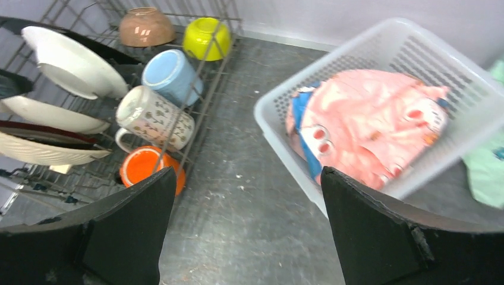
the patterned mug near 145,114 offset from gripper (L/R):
0.177 metres left.
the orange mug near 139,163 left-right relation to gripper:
Left.
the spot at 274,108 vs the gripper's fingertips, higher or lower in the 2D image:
Higher.
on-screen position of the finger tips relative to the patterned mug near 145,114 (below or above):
Below.
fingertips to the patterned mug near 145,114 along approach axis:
0.232 metres.
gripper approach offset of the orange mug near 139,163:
0.165 metres.
